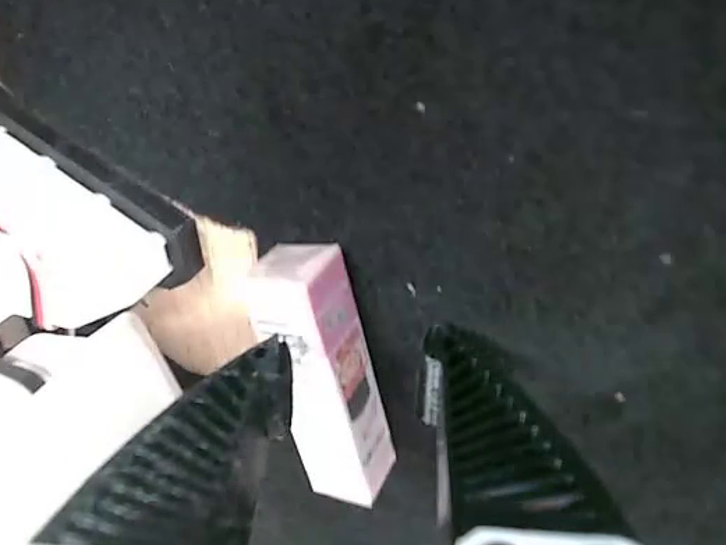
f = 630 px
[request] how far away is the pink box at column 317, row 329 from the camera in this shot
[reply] 12.1 cm.
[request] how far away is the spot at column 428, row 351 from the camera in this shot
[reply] 12.7 cm.
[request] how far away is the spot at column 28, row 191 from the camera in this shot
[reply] 14.1 cm.
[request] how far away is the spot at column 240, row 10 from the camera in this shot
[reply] 11.0 cm.
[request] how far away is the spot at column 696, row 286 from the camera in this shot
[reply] 10.8 cm.
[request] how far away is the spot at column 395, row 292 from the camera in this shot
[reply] 13.0 cm.
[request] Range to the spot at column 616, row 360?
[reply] 12.1 cm.
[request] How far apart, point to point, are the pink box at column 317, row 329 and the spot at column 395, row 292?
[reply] 1.9 cm.
